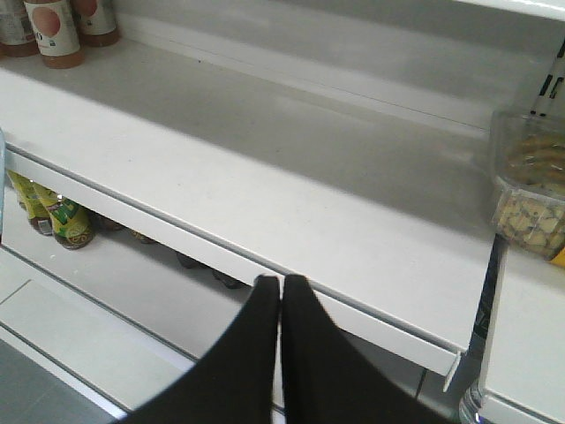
what depth is the surface at 235,191 at
526 mm.

The surface at 179,276 to the surface at 416,334, how far?
510 mm.

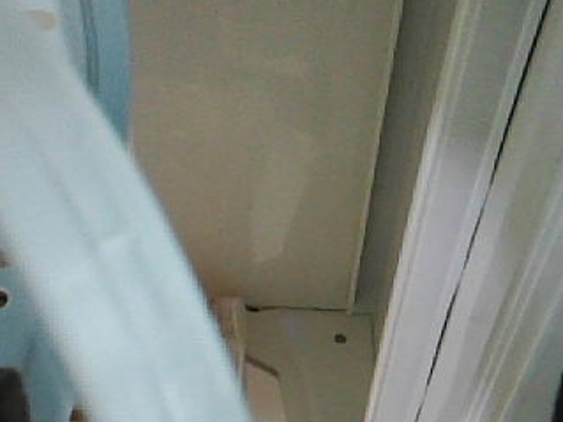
what depth is the surface at 422,180 at
286 mm.

The surface at 422,180 to the surface at 83,403, how far?
216 mm.

